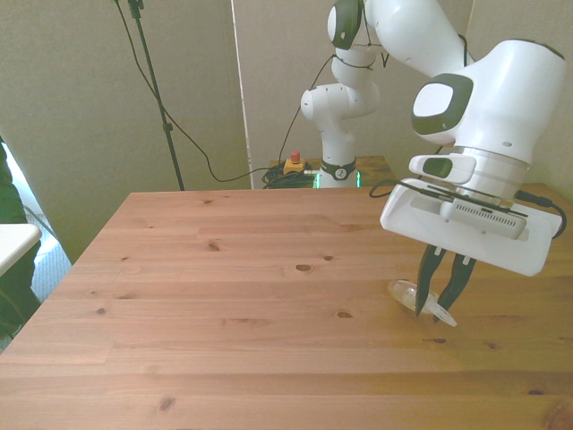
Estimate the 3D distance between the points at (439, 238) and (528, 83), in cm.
19.5
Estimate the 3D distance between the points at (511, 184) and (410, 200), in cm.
11.0
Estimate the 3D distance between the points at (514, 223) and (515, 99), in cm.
14.3
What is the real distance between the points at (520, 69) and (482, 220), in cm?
17.3
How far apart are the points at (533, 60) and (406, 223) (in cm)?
22.1
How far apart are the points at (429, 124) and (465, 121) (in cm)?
4.8
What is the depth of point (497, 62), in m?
0.40
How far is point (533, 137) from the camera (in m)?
0.39
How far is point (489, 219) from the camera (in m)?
0.43
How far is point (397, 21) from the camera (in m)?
0.58
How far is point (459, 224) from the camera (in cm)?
43.5
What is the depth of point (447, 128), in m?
0.45
